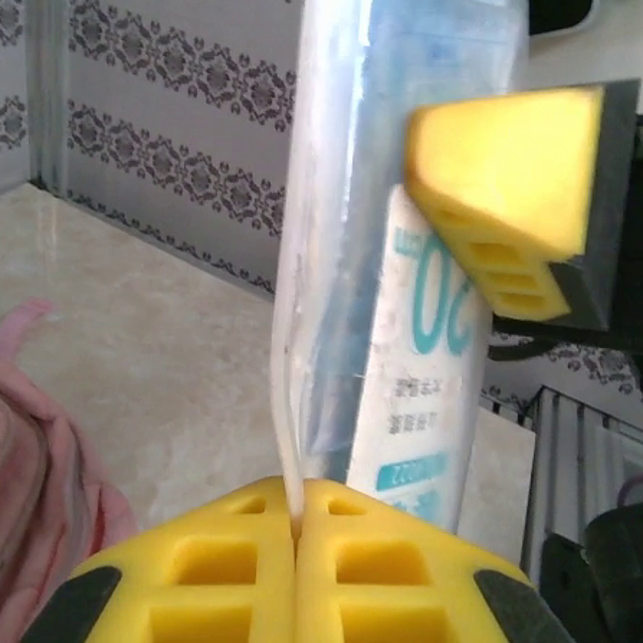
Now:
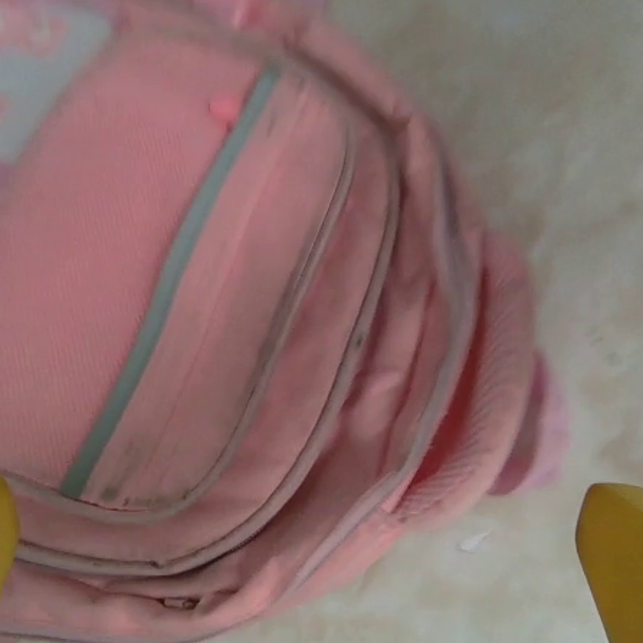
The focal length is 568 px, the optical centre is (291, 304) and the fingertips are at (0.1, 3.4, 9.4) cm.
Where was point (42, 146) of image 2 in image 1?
out of view
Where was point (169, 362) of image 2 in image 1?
out of view
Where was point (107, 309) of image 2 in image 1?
out of view
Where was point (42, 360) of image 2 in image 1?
out of view
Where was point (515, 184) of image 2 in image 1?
[140, 468]
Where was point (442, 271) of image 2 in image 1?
[68, 511]
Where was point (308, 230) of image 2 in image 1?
out of view
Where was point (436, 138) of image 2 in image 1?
[74, 431]
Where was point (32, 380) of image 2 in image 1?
out of view
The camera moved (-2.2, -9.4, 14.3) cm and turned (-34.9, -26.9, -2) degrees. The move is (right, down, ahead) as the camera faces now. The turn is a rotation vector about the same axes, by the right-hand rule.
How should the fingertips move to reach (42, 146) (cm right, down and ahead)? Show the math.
Match in image 1: out of view, so can't triangulate
Depth ≈ 27.4 cm
Right of the camera = (x − centre x) × depth / focal length = (42 − 291) × 27.4 / 568 = -12.0 cm
Down from the camera = (y − centre y) × depth / focal length = (146 − 304) × 27.4 / 568 = -7.6 cm
From the fingertips = (right, down, depth) − fingertips = (-12.0, -7.6, 27.4) − (0.1, 3.4, 9.4) = (-12.1, -11.0, 18.0) cm
Would the fingertips close on that exact spot? no
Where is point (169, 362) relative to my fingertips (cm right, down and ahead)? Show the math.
Match in image 1: out of view, so can't triangulate
Depth ≈ 23.7 cm
Right of the camera = (x − centre x) × depth / focal length = (169 − 291) × 23.7 / 568 = -5.1 cm
Down from the camera = (y − centre y) × depth / focal length = (362 − 304) × 23.7 / 568 = 2.4 cm
From the fingertips = (right, down, depth) − fingertips = (-5.1, 2.4, 23.7) − (0.1, 3.4, 9.4) = (-5.2, -1.0, 14.3) cm
Would the fingertips close on that exact spot? no
